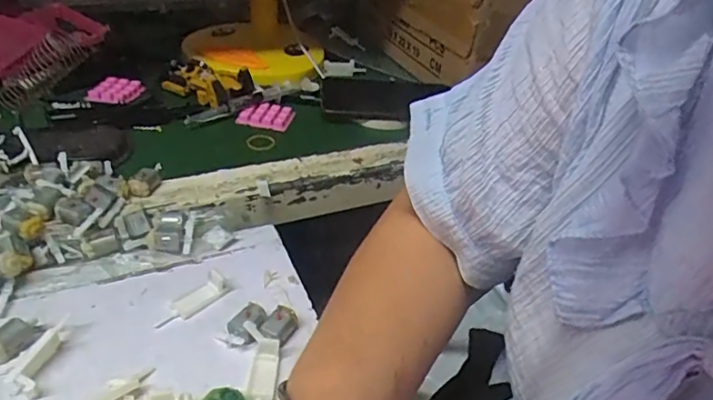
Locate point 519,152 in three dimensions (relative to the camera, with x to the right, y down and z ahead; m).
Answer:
(0.088, -0.026, 0.299)

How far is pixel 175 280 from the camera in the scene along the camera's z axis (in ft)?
1.464

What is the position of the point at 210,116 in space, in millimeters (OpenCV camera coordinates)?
(-168, -96, 643)

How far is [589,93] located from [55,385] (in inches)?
14.17

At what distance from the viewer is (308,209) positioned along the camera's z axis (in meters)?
0.567

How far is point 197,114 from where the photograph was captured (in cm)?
63.2

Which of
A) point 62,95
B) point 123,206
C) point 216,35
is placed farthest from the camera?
point 216,35

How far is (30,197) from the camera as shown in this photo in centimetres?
46.6

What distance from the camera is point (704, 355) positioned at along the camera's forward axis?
0.199 meters

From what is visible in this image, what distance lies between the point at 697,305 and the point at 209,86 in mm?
578

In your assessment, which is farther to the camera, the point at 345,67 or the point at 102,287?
the point at 345,67

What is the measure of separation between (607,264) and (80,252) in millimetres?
399

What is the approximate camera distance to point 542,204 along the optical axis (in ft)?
1.007

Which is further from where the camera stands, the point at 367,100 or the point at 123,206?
the point at 367,100

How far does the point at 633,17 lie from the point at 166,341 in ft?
1.146

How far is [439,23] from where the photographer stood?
2.511ft

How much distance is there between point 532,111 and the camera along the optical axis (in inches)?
11.32

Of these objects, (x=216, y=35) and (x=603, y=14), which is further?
(x=216, y=35)

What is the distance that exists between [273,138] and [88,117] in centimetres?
20.4

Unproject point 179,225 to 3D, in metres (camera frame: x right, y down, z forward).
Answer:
(-0.150, 0.021, 0.472)

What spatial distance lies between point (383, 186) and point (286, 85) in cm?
21.9

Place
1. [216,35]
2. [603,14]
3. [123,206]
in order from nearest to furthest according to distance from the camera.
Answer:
1. [603,14]
2. [123,206]
3. [216,35]

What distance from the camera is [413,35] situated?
75.4 centimetres
